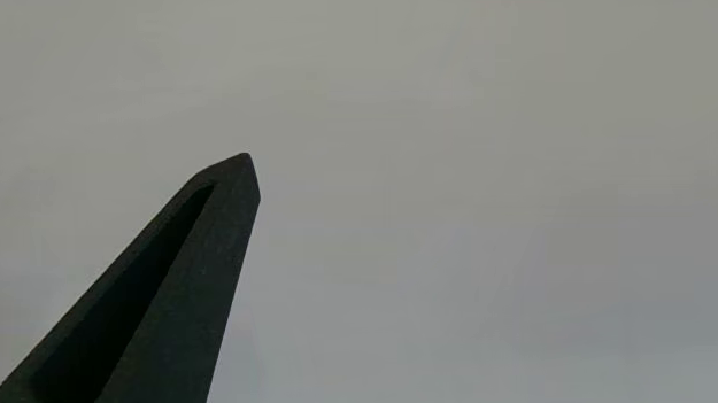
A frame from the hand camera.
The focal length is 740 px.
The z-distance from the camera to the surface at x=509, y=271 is 16in.
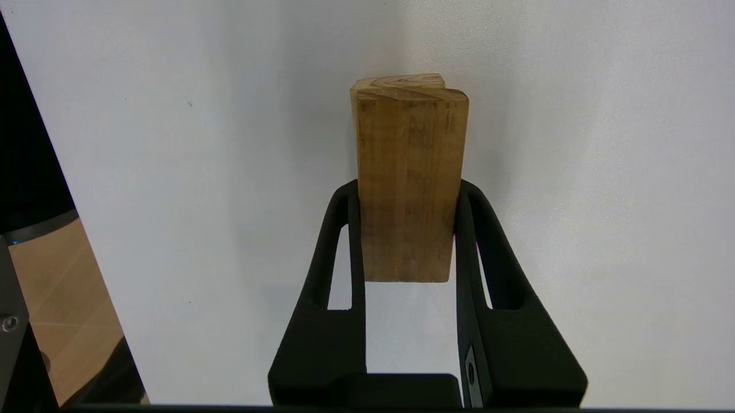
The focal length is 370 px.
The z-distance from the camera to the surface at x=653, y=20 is 6in.
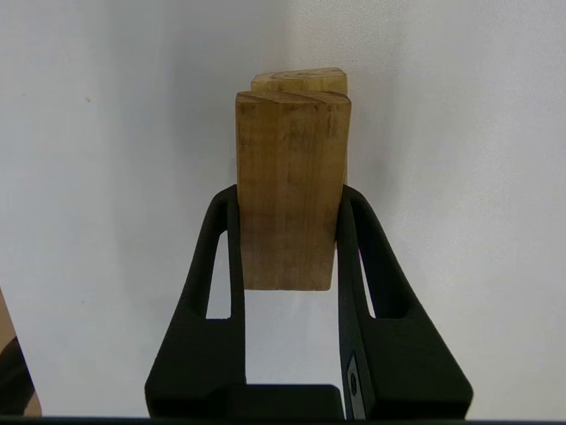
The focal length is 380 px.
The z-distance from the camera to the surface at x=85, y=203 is 8in.
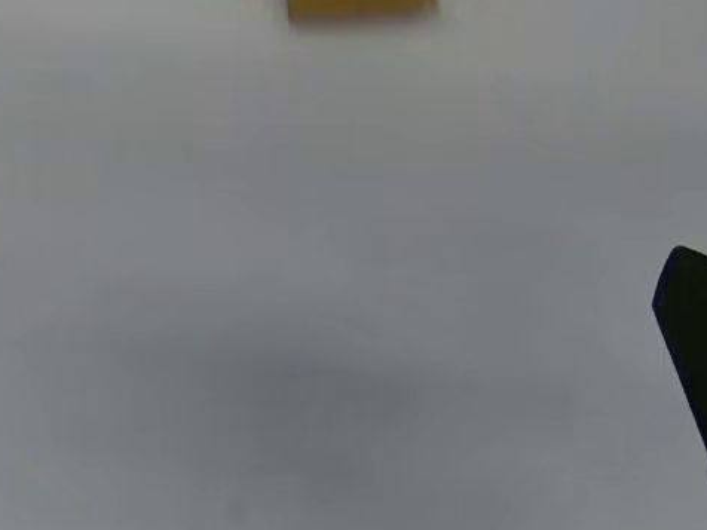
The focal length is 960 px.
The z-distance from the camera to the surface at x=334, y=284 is 10in.
